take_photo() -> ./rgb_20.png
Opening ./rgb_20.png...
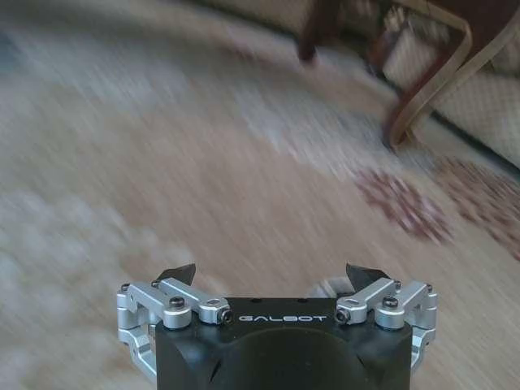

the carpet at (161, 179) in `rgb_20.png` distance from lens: 0.438 metres
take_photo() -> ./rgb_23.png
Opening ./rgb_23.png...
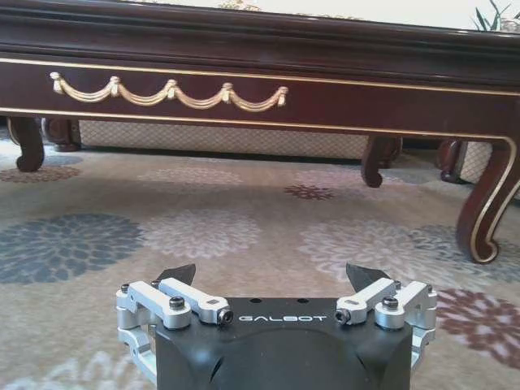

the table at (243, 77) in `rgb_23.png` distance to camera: 0.624 metres
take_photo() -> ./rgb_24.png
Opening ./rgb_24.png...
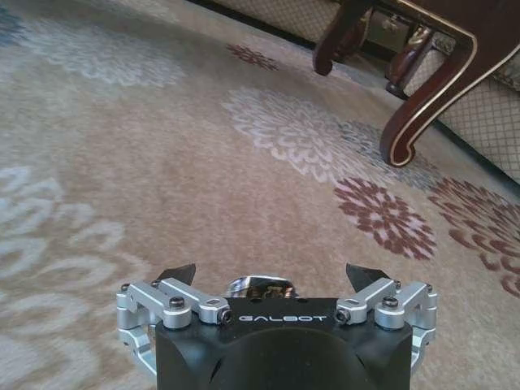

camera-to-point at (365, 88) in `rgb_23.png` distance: 0.643 metres
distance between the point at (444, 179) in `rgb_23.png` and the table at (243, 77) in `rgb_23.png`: 1.431 metres
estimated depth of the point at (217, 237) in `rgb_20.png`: 0.388 metres
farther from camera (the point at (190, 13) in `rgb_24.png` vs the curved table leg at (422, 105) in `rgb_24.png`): the point at (190, 13) in `rgb_24.png`
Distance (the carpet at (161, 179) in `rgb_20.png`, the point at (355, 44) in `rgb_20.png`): 2.542 metres
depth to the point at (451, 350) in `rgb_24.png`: 0.388 metres
